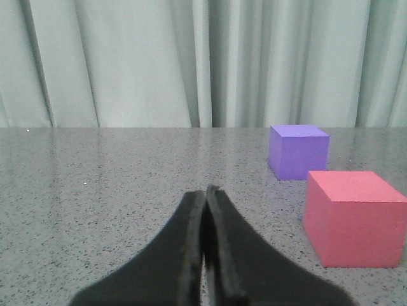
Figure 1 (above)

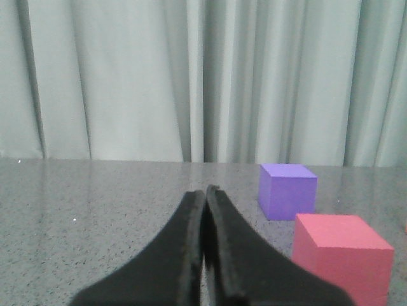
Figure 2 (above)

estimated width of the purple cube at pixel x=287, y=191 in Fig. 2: 3.1 inches
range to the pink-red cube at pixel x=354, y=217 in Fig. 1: 9.5 inches
